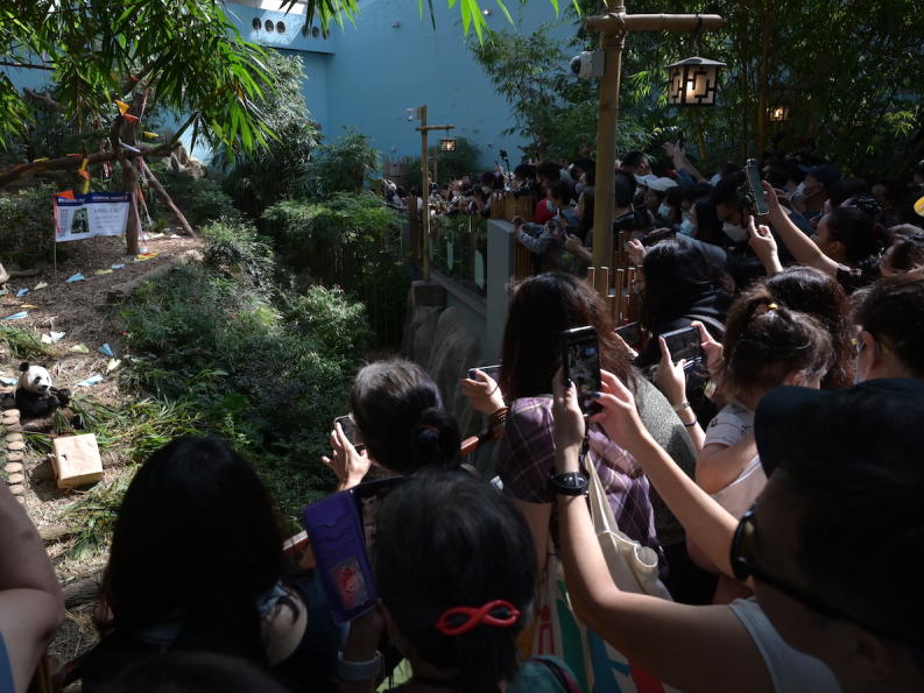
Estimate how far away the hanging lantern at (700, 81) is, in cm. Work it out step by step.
Edge pixels: (668, 67), (725, 67)
Real span ≈ 34.3 cm
Span in pixels = 725 − 668 = 57 px
Focal length ≈ 730 px
Depth = focal length × real span ÷ span in pixels = 730 × 34.3 ÷ 57 = 439.3 cm
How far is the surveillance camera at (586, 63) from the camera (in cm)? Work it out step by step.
Edge pixels: (569, 65), (603, 65)
Real span ≈ 14.0 cm
Span in pixels = 603 − 569 = 34 px
Depth = focal length × real span ÷ span in pixels = 730 × 14.0 ÷ 34 = 300.6 cm
